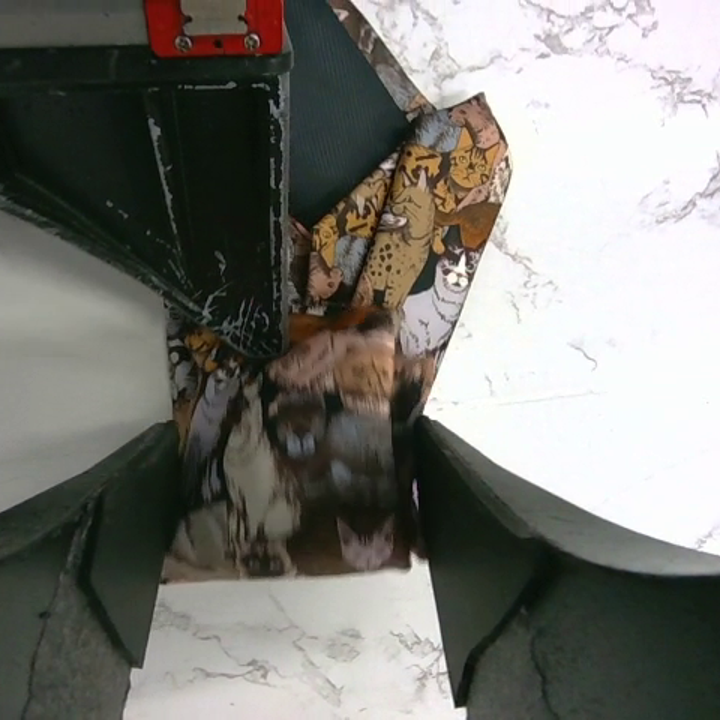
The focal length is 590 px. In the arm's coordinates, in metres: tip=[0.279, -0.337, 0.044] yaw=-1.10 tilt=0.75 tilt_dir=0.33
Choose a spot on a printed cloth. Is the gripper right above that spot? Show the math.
Printed cloth: at (300, 468)
Where the gripper would land: (294, 435)
Gap right in the picture ≈ 0.000 m
Gap up in the picture ≈ -0.004 m
Picture right, in the arm's axes = (cos(yaw), sin(yaw)) = (cos(-1.10), sin(-1.10)) = (0.454, -0.891)
Picture up, in the arm's axes = (-sin(yaw), cos(yaw)) = (0.891, 0.454)
Move = gap right × picture right + gap up × picture up = 0.000 × (0.454, -0.891) + (-0.004) × (0.891, 0.454) = (-0.004, -0.002) m
New position = tip + move = (0.279, -0.337) + (-0.004, -0.002) = (0.275, -0.339) m
Length of the move = √((-0.004)² + (-0.002)²) = 0.004 m
Lined up (within 0.02 m)? 0.004 < 0.02, so yes
